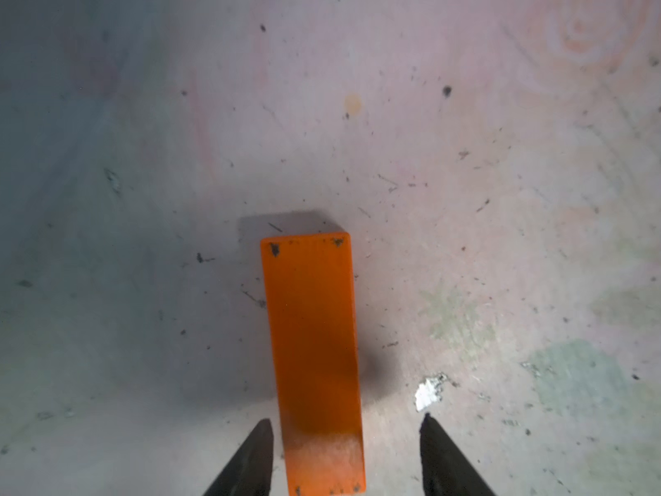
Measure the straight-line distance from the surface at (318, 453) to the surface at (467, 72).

around 13.1 cm

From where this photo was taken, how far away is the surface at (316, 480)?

around 9.4 cm

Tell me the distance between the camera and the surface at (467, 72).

around 9.3 cm

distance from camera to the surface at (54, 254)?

around 10.0 cm

